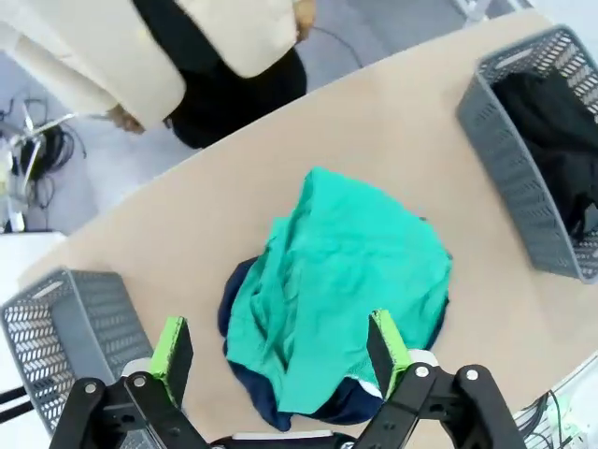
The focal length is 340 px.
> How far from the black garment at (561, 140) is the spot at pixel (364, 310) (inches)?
Roughly 13.4 in.
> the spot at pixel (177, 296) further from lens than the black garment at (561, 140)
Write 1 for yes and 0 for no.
1
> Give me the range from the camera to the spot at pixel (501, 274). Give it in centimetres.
Roughly 42.4 cm.
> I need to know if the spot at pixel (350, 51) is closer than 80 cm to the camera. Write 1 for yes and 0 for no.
0
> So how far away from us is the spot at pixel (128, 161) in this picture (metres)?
Roughly 1.476 m.
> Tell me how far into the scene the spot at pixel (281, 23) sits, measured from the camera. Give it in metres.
Roughly 0.518 m.
